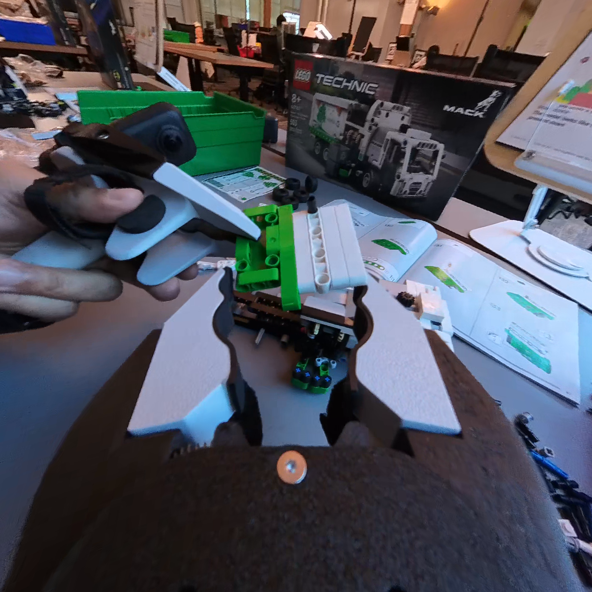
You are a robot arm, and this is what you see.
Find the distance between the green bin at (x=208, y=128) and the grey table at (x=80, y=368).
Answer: Approx. 43.5 cm.
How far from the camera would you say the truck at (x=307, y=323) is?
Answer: Approx. 19.8 cm.
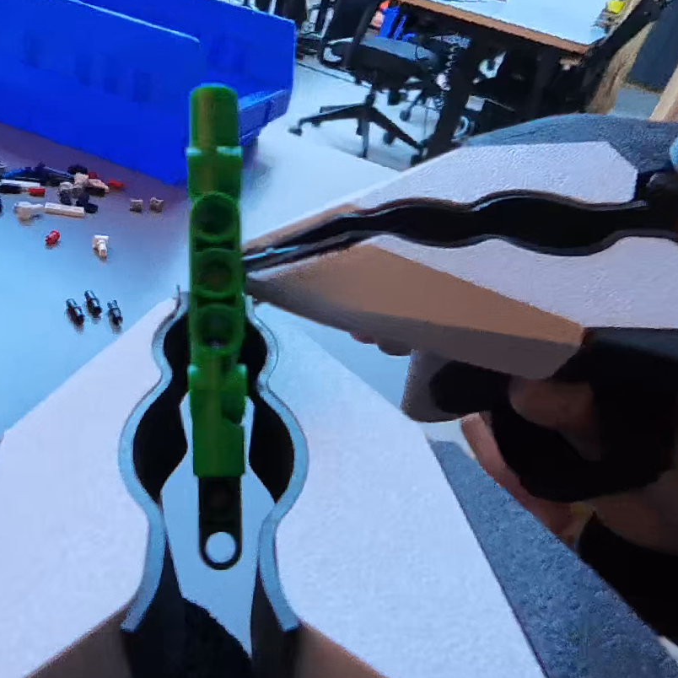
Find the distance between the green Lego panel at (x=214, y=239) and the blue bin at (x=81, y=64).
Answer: Approx. 44.8 cm.
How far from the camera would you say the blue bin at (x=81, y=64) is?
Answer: Approx. 46.9 cm.
